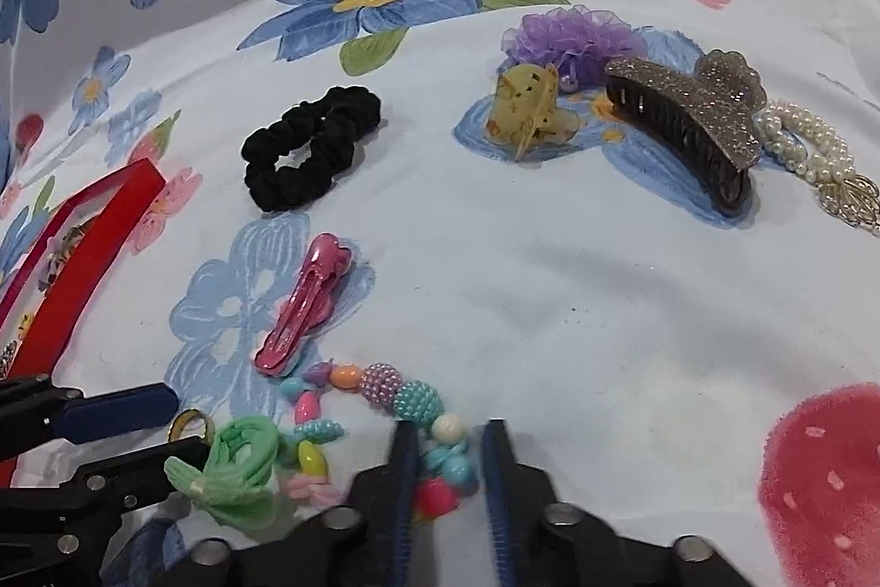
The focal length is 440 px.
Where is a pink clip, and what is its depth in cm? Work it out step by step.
Position in the image: (324, 266)
Opposite edges: (272, 376), (339, 242)
Apparent span = √((339 - 272)² + (376 - 242)²) = 150 px
True span ≈ 5.7 cm
Distance = focal length × true span / apparent span = 440 × 5.7 / 150 = 16.7 cm
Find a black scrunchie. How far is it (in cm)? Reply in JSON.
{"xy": [332, 121], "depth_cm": 20.1}
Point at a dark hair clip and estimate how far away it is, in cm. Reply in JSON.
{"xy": [702, 112], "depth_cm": 13.9}
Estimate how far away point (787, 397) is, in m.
0.102
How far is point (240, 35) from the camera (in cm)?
37.1
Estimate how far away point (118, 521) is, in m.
0.097
